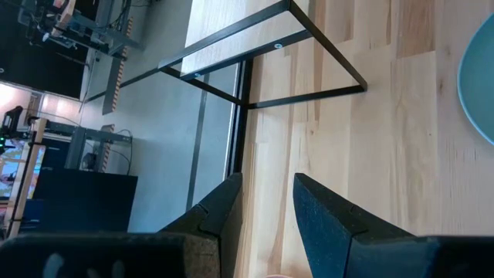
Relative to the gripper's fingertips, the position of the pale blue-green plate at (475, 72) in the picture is higher.
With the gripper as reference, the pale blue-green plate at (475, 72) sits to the right.
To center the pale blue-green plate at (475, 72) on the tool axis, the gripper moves 207mm to the right and 37mm up.
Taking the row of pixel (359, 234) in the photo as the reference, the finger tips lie above it.
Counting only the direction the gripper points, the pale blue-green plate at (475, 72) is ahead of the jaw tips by 150mm.
